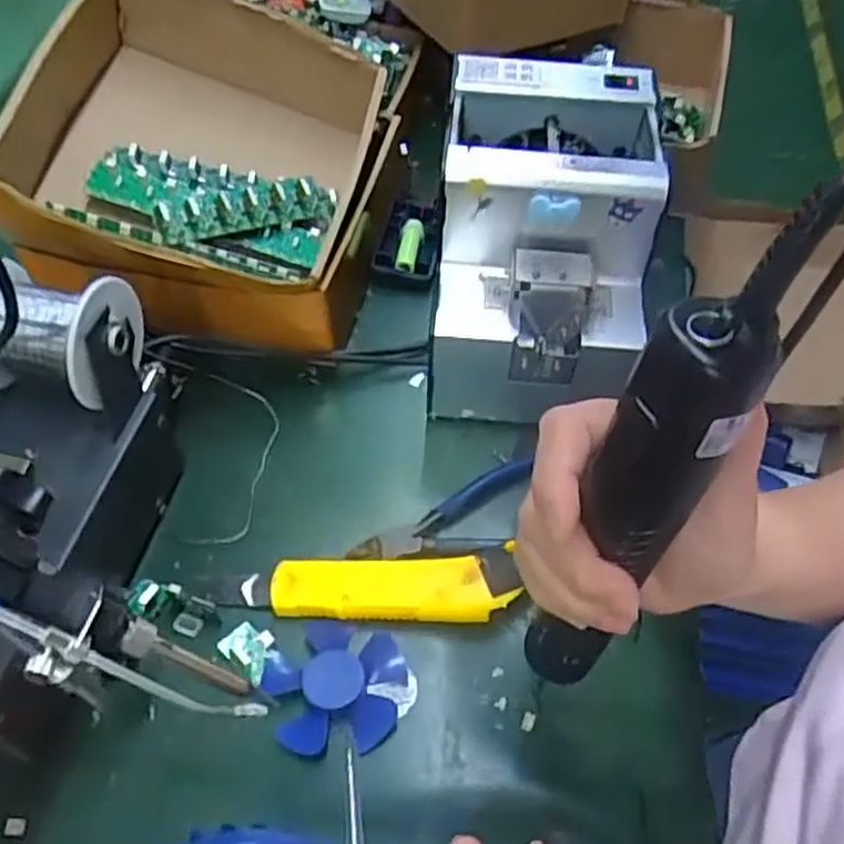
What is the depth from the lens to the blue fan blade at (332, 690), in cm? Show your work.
Opposite edges: (268, 690), (416, 690)
Real span across the line of sight: about 7.5 cm
Span in pixels = 416 - 268 = 148 px
Focal length: about 780 px
Distance = focal length * real span / span in pixels = 780 * 7.5 / 148 = 39.5 cm
